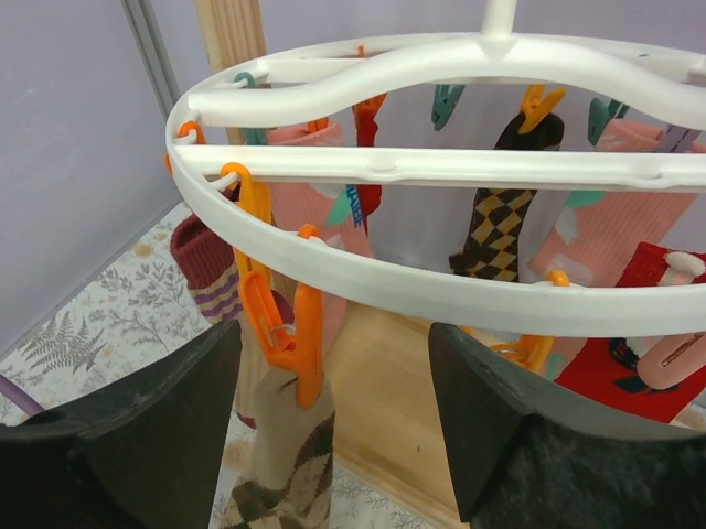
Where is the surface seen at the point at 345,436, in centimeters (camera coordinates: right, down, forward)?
(-0.9, 21.8, 59.9)

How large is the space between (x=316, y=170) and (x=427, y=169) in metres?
0.049

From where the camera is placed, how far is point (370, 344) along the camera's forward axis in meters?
0.680

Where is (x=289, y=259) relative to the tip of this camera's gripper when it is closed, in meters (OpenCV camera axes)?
(-0.017, -0.022, 0.023)

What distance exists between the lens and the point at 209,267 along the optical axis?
27.0 centimetres

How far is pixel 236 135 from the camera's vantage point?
0.890 feet

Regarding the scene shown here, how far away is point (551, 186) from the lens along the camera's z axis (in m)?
0.210

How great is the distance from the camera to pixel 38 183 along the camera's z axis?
2.186 feet

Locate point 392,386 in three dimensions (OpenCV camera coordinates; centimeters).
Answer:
(5.2, 16.3, 64.0)

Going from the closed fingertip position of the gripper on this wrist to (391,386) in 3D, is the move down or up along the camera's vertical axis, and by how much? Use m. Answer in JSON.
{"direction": "down", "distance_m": 0.143}

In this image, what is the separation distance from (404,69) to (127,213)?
28.36 inches

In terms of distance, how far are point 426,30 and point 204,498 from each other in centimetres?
50.5

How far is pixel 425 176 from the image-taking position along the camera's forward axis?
210mm

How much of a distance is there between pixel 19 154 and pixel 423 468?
671 millimetres

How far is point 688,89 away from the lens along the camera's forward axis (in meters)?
0.225

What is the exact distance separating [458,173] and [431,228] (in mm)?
509

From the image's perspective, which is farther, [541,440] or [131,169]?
[131,169]

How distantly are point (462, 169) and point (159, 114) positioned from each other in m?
0.738

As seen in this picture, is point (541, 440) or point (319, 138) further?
point (319, 138)

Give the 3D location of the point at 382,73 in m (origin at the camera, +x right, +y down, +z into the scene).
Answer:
(0.015, -0.102, 0.256)

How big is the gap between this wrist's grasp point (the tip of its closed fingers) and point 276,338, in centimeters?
7.3

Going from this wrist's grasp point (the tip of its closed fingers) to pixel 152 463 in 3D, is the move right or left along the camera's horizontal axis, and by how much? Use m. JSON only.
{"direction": "left", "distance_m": 0.028}

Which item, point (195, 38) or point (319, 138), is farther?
point (195, 38)

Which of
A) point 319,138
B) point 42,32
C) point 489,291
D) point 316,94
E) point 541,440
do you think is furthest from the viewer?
point 42,32

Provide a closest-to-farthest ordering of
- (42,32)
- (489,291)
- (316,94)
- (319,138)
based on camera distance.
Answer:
1. (489,291)
2. (316,94)
3. (319,138)
4. (42,32)

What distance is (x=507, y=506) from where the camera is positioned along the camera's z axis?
0.081 meters

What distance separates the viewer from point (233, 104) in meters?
0.257
